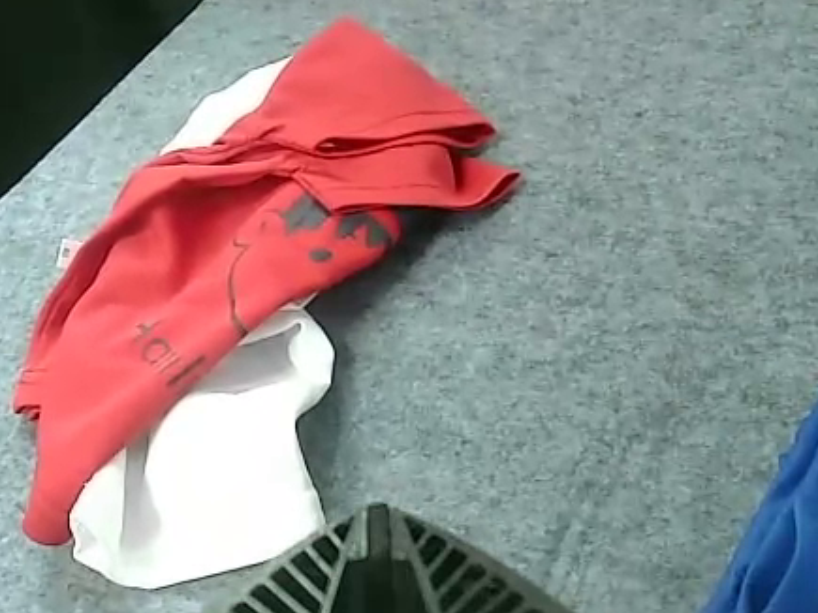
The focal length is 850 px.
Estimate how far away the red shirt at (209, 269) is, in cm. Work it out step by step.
Real size: about 24.9 cm
Edges: (28, 413), (443, 85)
Apparent size = sqrt((443 - 28)^2 + (413 - 85)^2) = 529 px
Distance = focal length * real size / apparent size = 850 * 24.9 / 529 = 40.0 cm
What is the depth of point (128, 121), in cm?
50.6
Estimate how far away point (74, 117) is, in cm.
65.2
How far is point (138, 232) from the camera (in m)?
0.389
